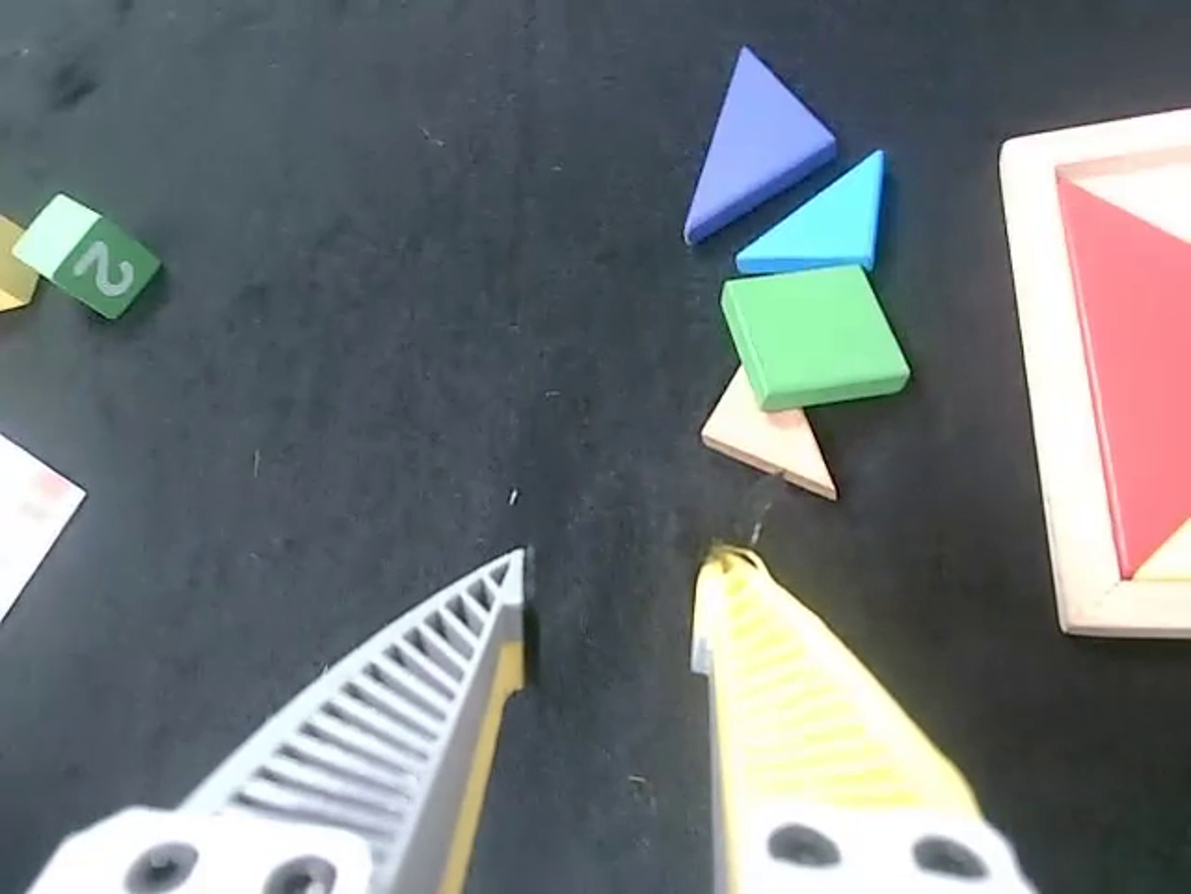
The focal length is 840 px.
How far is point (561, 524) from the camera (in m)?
0.213
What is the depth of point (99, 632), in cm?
25.2
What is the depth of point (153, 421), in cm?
28.2
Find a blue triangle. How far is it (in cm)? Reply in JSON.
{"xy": [819, 224], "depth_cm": 21.0}
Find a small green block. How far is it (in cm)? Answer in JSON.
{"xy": [86, 261], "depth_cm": 30.9}
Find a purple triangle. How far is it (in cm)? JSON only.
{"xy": [762, 138], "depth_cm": 23.4}
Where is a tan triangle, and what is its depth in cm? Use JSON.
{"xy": [773, 449], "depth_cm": 19.4}
